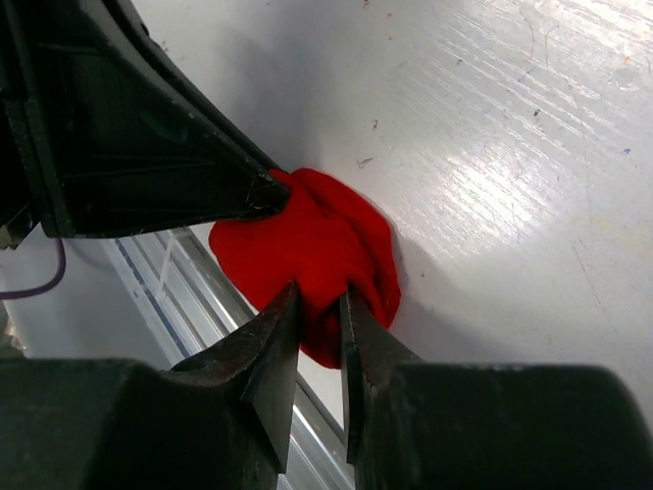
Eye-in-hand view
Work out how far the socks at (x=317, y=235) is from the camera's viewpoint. About 0.147 meters.
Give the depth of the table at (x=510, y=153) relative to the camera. About 0.118 meters.
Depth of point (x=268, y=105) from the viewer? About 0.185 meters.
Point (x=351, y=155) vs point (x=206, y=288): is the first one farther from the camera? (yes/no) No.
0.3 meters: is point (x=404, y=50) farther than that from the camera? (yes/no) No.
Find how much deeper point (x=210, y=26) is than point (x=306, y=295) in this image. About 0.071 meters.
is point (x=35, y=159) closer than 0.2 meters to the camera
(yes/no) Yes.
